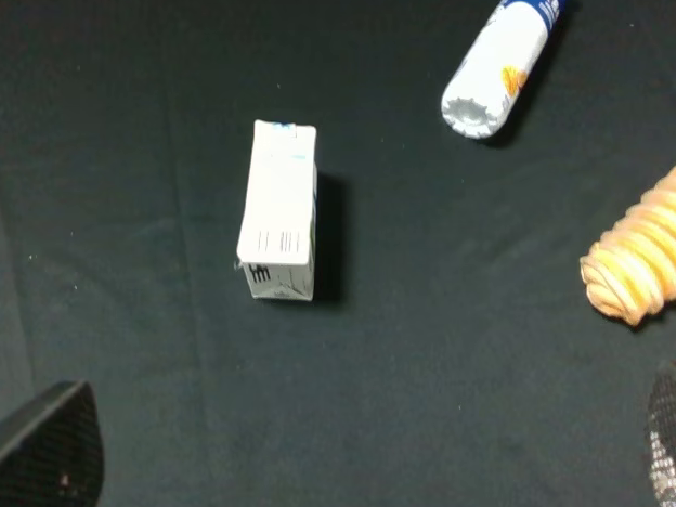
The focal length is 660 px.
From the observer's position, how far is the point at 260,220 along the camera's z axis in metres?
0.403

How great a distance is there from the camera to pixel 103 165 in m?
0.491

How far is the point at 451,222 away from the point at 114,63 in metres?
0.297

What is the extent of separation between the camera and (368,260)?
1.526 feet

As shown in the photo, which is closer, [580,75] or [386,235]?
[386,235]

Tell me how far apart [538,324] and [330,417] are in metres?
0.155

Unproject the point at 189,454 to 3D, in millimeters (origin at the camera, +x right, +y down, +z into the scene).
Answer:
(-90, 122, 403)

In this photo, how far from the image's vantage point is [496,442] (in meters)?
0.413

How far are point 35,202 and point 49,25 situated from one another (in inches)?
6.64

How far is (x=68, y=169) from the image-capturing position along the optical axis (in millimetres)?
488

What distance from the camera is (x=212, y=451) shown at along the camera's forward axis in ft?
1.325

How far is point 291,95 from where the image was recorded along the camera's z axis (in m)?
0.526

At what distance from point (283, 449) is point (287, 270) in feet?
0.359

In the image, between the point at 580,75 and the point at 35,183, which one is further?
the point at 580,75

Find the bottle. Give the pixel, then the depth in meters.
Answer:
[505,65], 0.485 meters

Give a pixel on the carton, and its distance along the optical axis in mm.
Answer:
(277, 209), 406 mm

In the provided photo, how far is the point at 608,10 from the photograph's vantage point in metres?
0.577

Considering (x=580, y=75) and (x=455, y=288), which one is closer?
(x=455, y=288)

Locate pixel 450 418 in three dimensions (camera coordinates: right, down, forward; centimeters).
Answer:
(7.1, 10.4, 41.8)
